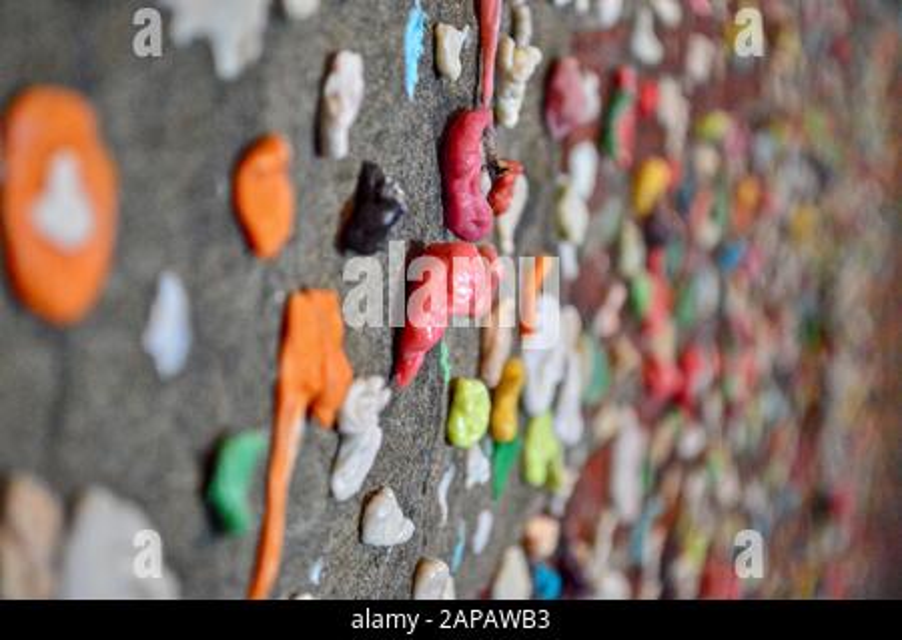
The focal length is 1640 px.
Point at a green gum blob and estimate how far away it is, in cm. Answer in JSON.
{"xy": [235, 480], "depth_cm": 35.1}
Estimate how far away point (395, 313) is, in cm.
41.1
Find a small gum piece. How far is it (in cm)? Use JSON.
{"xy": [265, 195], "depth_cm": 35.3}
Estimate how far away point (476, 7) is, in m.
0.444
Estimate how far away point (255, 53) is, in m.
0.348
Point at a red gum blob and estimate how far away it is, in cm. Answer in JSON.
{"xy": [445, 299], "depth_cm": 41.9}
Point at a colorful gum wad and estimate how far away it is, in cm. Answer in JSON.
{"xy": [293, 402], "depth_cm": 36.9}
